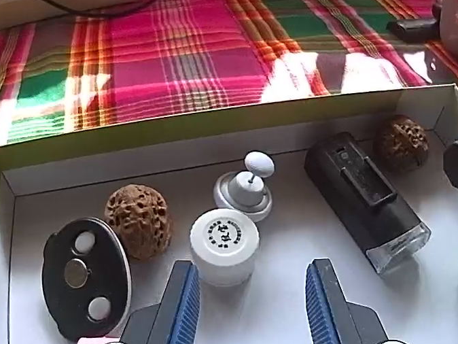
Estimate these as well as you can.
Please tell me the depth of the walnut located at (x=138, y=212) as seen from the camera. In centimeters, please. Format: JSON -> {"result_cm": 15.2}
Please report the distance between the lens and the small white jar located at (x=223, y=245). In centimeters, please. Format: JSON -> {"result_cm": 15.6}
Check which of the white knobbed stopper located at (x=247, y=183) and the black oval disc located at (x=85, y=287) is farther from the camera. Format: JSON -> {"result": "white knobbed stopper"}
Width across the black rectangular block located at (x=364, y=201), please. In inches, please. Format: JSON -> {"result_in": 1.1}
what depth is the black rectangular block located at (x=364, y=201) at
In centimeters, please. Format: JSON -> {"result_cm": 17.2}
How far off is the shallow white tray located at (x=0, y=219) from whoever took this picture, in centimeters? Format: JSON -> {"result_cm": 16.0}
